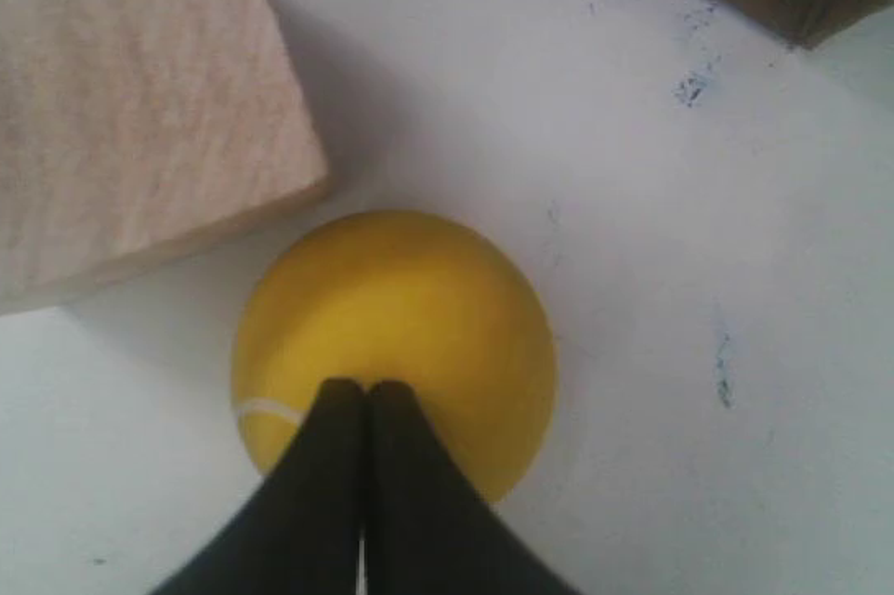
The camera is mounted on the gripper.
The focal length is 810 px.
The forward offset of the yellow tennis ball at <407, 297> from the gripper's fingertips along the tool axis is 0.5 in.
